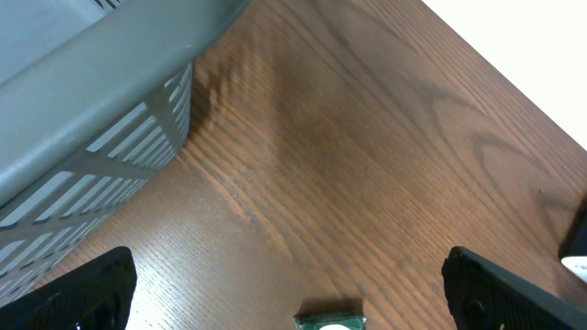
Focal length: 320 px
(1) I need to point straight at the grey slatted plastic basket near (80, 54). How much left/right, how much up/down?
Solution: Left: 51 millimetres and up: 59 millimetres.
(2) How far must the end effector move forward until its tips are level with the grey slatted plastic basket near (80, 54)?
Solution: 13 millimetres.
